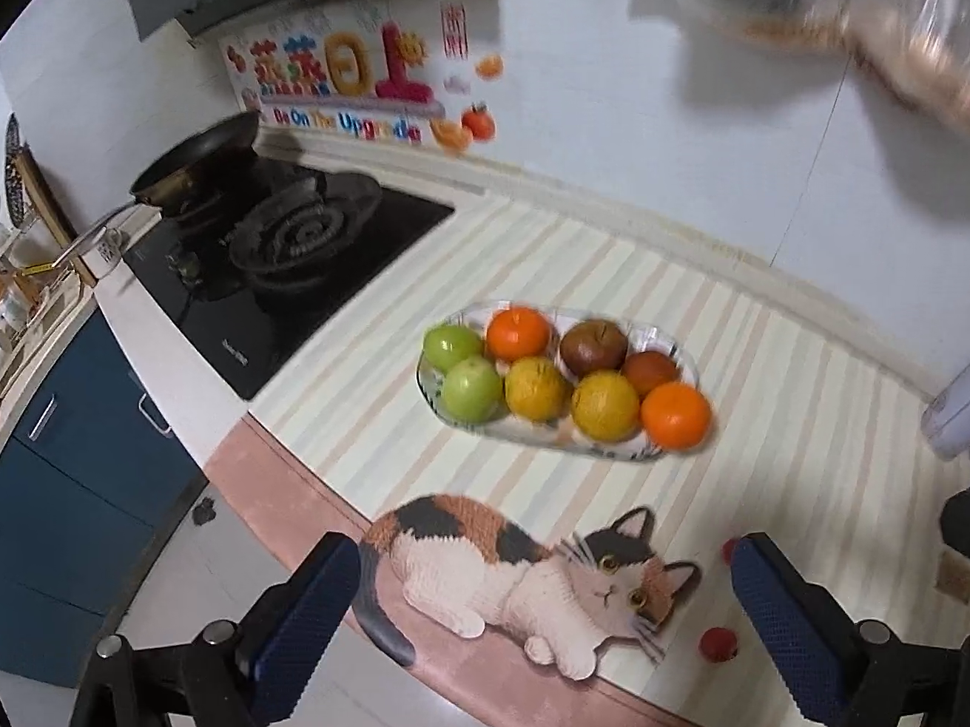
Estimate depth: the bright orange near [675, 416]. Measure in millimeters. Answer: 363 mm
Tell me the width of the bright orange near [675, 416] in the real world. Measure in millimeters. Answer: 60 mm
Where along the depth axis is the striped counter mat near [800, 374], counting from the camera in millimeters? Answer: 475 mm
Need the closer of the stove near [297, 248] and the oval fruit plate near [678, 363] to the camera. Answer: the oval fruit plate
